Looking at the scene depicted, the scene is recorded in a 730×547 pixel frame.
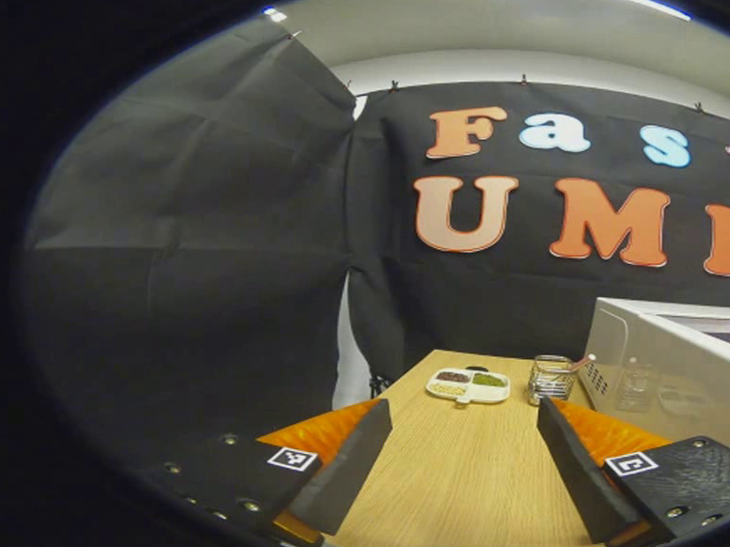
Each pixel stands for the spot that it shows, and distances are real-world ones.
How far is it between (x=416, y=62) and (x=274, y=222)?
1.178m

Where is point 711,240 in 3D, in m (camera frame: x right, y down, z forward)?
(1.010, -0.145, 0.438)

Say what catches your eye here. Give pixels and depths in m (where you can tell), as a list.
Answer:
- table (461, 497): 0.239 m
- white divided dish (469, 384): 0.562 m
- glass jar (552, 380)

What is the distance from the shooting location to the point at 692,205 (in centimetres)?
47.6

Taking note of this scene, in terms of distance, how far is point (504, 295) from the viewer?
0.801 meters

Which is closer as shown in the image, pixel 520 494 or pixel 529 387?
pixel 520 494

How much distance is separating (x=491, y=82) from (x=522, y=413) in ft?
4.045

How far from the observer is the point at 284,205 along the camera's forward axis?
0.819m

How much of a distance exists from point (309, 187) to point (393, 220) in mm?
316

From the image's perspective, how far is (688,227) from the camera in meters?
0.490

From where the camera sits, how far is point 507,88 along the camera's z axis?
83.2cm

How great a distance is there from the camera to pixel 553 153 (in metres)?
0.727

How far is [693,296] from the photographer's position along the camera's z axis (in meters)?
0.476

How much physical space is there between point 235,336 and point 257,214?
1.109 ft

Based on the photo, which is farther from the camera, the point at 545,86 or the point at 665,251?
the point at 545,86

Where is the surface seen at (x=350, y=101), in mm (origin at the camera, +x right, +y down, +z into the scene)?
(-124, -812, 1085)

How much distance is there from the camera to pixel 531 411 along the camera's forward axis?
43.7 centimetres

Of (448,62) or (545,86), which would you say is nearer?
(545,86)
